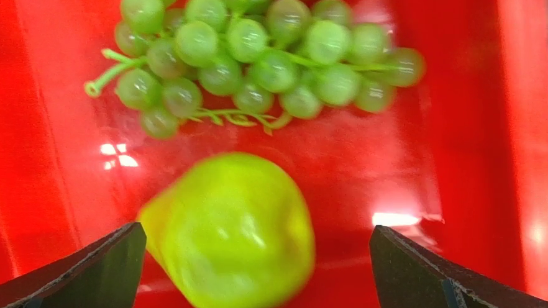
Q: Do you know how wide the green apple is?
A: 6.8cm
